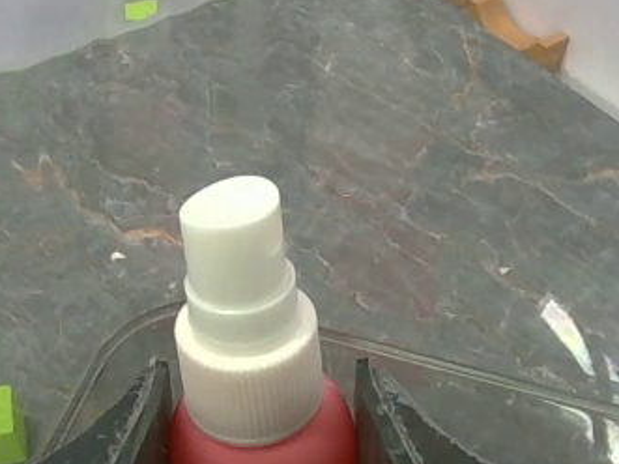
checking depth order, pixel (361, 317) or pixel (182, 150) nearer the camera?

pixel (361, 317)

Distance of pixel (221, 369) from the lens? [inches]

4.4

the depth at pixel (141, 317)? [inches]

15.5

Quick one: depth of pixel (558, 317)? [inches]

16.0

